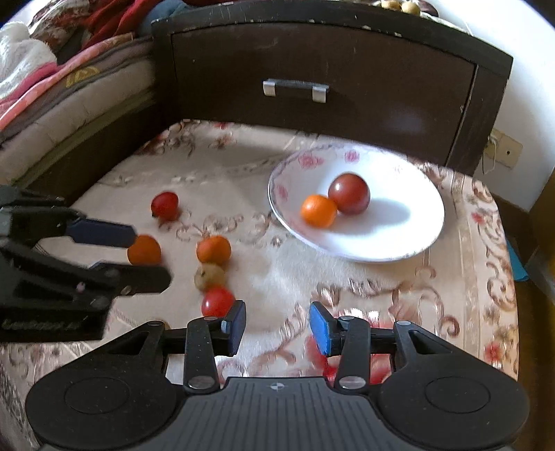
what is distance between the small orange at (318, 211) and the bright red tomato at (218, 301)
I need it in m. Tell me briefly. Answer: ~0.121 metres
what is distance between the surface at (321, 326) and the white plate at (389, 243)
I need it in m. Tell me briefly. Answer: ~0.156 metres
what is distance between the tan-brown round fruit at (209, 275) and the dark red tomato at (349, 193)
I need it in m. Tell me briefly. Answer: ~0.148 metres
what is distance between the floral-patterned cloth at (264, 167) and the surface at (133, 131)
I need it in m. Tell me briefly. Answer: ~0.278 metres
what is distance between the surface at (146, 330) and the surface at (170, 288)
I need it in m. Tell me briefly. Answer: ~0.153 metres
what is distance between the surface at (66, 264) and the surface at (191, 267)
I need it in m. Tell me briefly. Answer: ~0.150 metres
